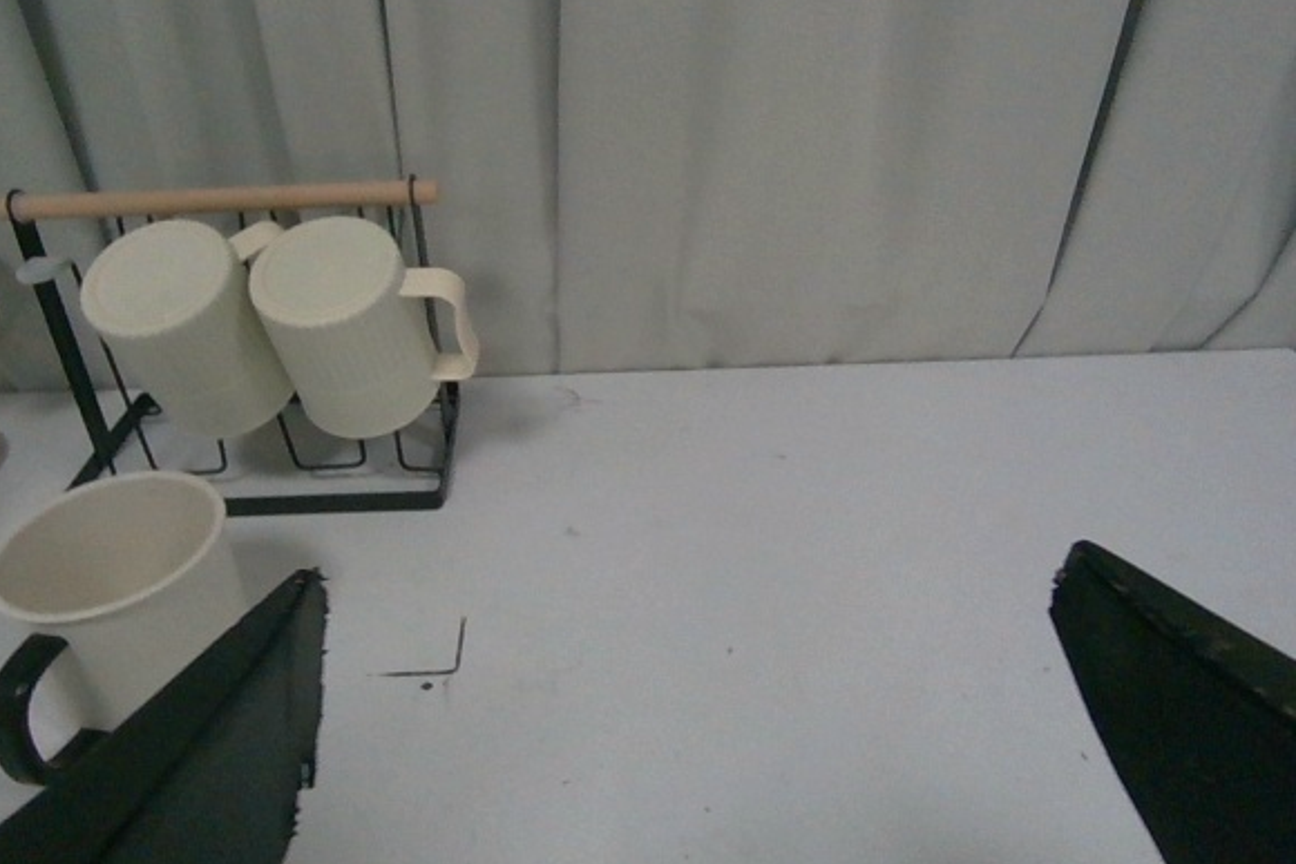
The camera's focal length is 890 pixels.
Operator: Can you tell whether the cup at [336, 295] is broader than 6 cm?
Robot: Yes.
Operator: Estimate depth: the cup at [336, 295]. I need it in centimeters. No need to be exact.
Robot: 43
